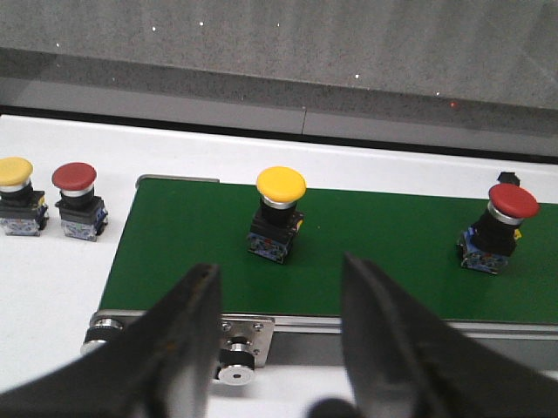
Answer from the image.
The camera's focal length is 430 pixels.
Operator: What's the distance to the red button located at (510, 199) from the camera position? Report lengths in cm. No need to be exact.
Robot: 35 cm
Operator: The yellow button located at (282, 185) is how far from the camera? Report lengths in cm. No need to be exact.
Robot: 32 cm
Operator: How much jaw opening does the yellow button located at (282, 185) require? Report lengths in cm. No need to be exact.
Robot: 4 cm
